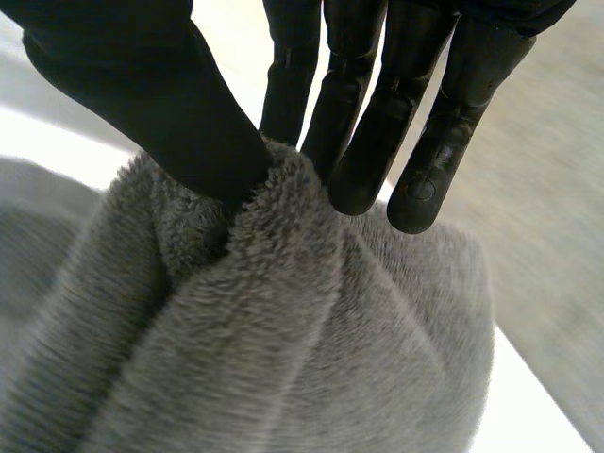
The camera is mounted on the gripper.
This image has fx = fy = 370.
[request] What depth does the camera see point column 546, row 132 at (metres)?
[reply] 0.671
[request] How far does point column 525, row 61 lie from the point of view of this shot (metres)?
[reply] 0.727
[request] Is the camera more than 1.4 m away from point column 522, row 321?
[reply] No
